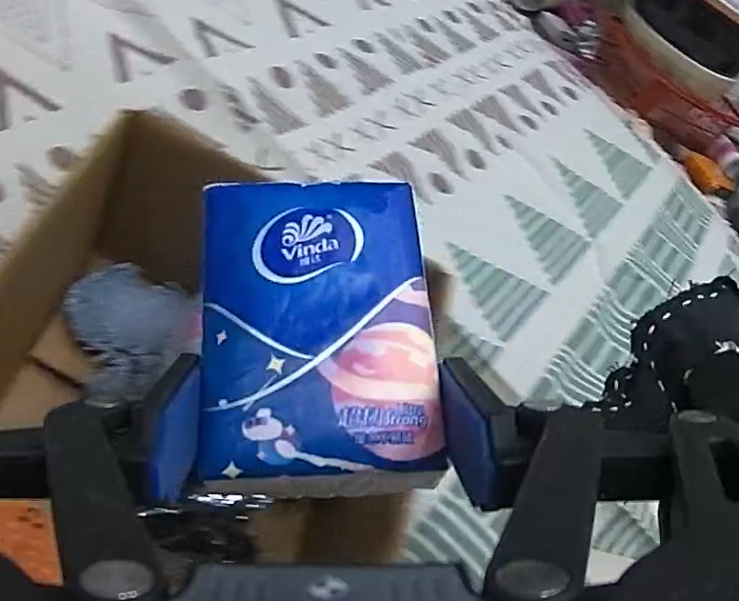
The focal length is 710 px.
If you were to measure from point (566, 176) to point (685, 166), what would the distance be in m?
0.26

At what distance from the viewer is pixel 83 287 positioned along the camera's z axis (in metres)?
0.30

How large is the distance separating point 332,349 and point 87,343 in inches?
7.27

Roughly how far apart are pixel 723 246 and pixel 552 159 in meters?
0.22

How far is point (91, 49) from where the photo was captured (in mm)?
387

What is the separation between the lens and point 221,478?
0.13 m

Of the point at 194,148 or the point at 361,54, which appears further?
the point at 361,54

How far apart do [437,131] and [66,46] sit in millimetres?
268

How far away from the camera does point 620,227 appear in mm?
560

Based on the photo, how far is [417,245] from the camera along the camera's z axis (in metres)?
0.15

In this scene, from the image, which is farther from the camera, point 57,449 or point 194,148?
point 194,148

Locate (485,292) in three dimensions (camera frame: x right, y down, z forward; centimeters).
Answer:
(7.3, -0.4, 44.6)

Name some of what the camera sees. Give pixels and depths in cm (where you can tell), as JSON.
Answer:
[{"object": "blue tissue pack", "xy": [317, 330], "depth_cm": 14.3}, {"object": "open cardboard box", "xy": [18, 291]}]

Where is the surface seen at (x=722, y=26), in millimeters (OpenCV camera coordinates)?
(363, -263, 615)

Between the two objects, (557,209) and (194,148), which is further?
(557,209)

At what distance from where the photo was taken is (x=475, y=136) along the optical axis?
0.53 meters

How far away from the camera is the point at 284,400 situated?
0.447ft

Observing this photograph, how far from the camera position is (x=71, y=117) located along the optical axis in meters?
0.36
